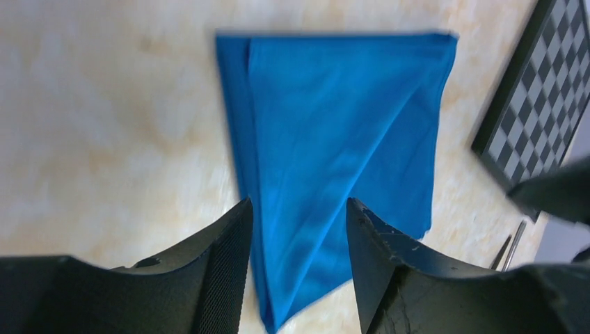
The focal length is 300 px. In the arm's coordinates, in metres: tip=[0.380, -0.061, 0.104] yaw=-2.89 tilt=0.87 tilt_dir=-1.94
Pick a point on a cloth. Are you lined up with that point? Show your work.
Cloth: at (332, 97)
Where the gripper would land if lowered vertically: (231, 173)
Error right in the image ≈ 0.087 m
Error up in the image ≈ 0.056 m
Image right, in the arm's axes = (cos(yaw), sin(yaw)) = (cos(-2.89), sin(-2.89)) = (-0.969, -0.249)
Image up, in the arm's axes = (-sin(yaw), cos(yaw)) = (0.249, -0.969)
Move = error right × image right + error up × image up = 0.087 × (-0.969, -0.249) + 0.056 × (0.249, -0.969) = (-0.070, -0.076) m
Target = tip + move = (0.380, -0.061) + (-0.070, -0.076) = (0.310, -0.137) m
Distance to move = √((-0.070)² + (-0.076)²) = 0.103 m
Lined up (within 0.02 m)? 0.103 ≥ 0.02, so no
